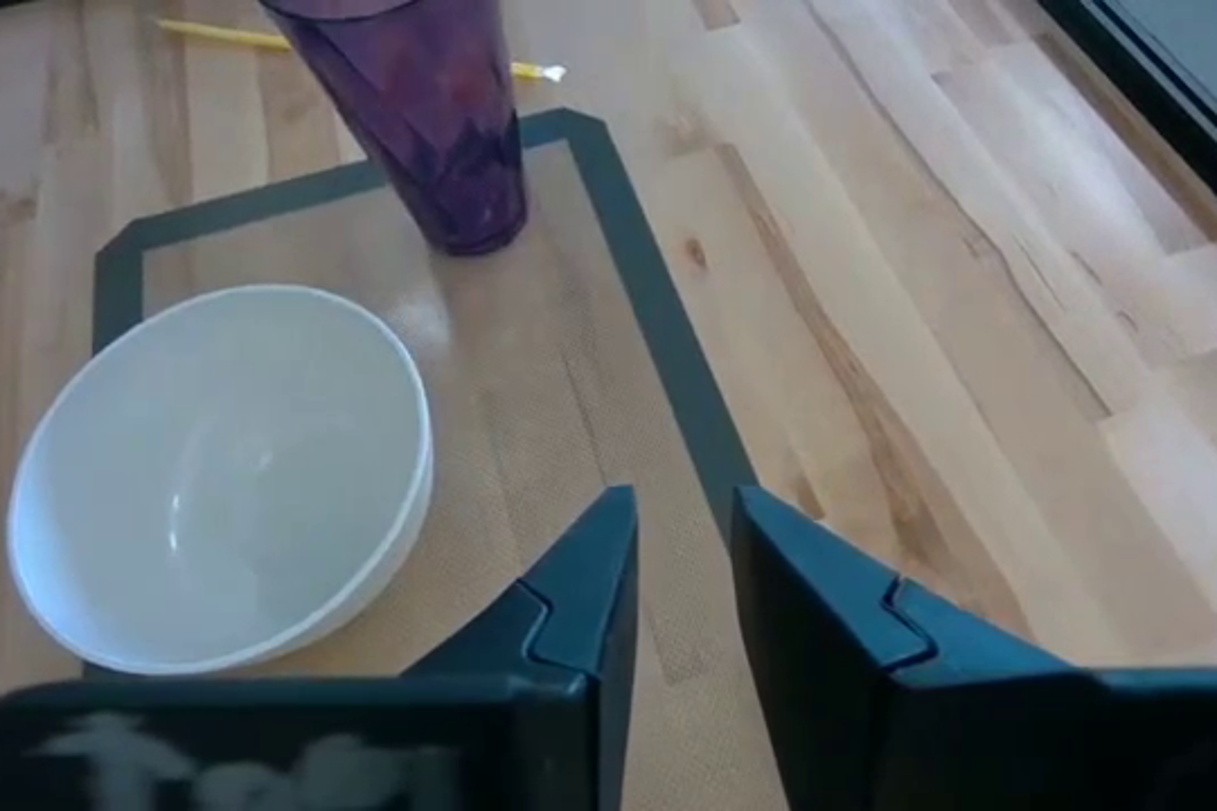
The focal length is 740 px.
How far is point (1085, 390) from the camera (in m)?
0.339
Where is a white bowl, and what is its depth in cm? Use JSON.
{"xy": [224, 483], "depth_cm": 31.9}
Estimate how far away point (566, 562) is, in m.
0.079
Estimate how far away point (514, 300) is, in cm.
37.7
